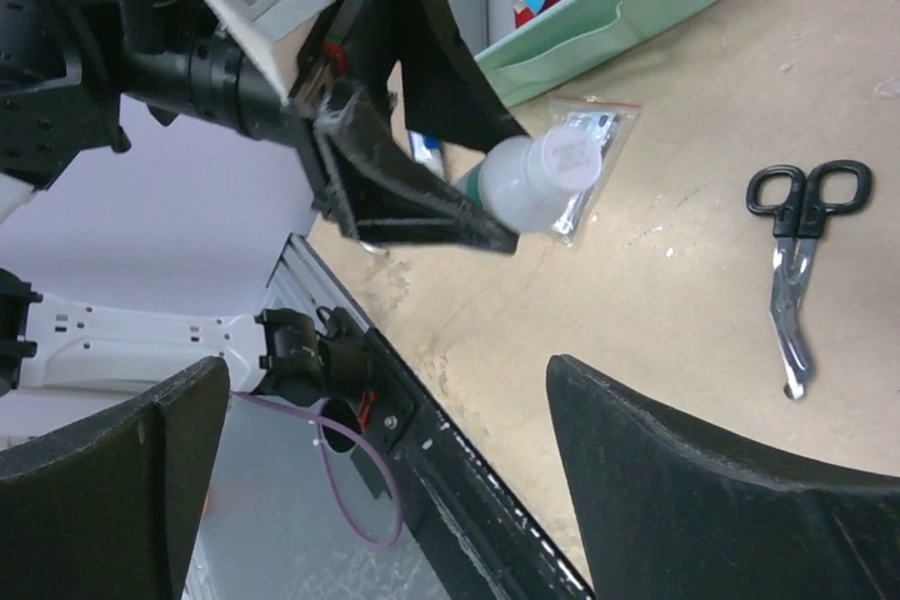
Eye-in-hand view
Along where the gripper points, the separation between its tips and the scissors is 17 cm.
Laterally, the scissors lies away from the gripper tips by 25 cm to the right.
